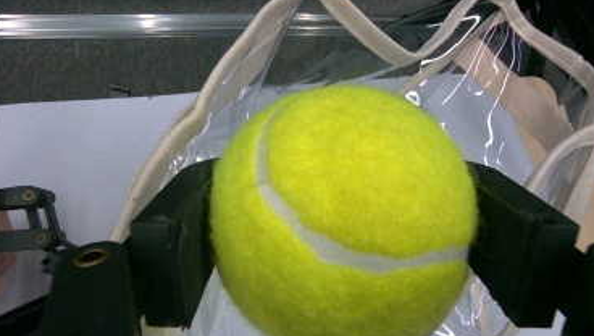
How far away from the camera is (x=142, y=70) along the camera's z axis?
1088 mm

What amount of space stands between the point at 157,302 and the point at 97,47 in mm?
1252

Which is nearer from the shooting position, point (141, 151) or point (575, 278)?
point (575, 278)

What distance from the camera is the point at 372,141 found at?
74 millimetres

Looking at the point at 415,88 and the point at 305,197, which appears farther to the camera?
the point at 415,88

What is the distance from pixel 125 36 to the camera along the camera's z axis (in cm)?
112.1

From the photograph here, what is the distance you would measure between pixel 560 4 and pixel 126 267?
63.53 inches

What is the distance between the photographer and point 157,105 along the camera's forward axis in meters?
0.32

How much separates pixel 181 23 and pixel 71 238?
40.76 inches

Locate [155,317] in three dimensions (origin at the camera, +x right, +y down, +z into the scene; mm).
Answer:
(-28, 30, 71)

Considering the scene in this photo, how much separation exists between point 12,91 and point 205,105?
3.995ft

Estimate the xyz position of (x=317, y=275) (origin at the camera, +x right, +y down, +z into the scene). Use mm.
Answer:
(4, 20, 66)

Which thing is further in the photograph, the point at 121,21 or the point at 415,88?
the point at 121,21

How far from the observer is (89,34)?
3.628ft

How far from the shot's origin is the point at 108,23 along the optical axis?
111.9cm

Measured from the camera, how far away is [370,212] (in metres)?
0.07

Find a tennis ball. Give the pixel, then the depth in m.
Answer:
[344, 226], 0.066 m

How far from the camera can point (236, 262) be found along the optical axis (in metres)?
0.07
